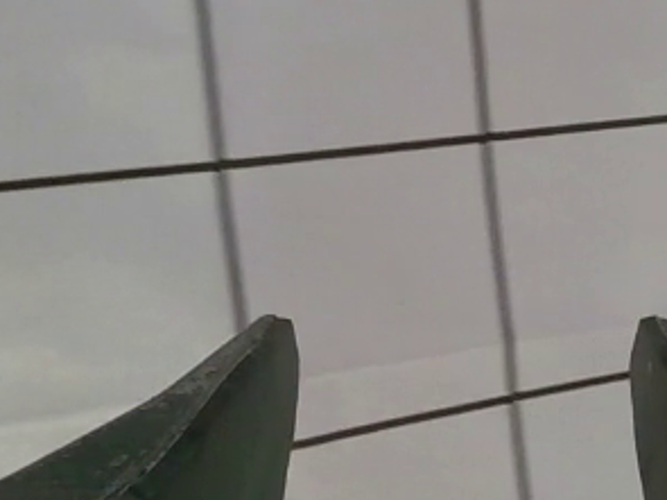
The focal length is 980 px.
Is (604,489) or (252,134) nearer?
(252,134)

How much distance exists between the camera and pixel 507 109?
11.67 inches

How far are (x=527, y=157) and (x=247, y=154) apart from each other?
8.6 centimetres

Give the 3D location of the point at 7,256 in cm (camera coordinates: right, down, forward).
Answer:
(-8.6, 0.2, 27.7)

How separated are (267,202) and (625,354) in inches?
5.01

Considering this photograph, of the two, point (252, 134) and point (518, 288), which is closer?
point (252, 134)

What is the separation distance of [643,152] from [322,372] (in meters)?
0.124

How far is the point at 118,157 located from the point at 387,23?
0.085 m

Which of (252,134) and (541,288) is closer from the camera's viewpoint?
(252,134)

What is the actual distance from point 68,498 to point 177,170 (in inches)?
8.14

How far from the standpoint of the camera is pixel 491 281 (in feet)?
0.994

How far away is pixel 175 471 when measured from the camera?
90 mm

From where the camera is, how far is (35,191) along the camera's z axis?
10.89 inches

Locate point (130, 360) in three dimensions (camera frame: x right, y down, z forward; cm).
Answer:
(-5.6, 3.1, 28.6)

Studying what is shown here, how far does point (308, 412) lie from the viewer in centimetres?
29.7

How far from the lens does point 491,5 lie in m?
0.291

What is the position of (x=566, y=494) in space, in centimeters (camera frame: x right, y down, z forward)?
(7.7, 8.0, 31.5)

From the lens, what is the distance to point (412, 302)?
299mm

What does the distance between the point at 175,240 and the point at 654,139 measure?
0.503 ft

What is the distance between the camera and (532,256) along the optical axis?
0.304 meters

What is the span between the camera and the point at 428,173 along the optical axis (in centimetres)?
29.5
